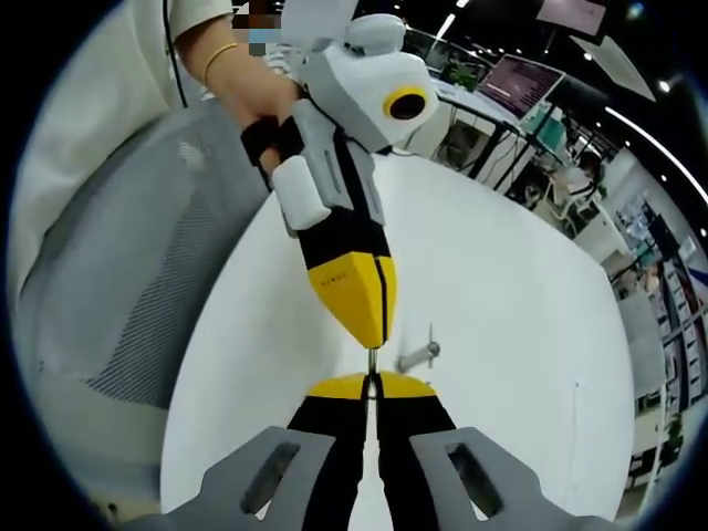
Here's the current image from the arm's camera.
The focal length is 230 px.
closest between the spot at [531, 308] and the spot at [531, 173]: the spot at [531, 308]
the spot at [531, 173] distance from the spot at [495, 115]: 182.1 centimetres
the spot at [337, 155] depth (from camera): 13.8 centimetres
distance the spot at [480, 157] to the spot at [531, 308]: 63.8 centimetres
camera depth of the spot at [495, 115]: 43.2 centimetres
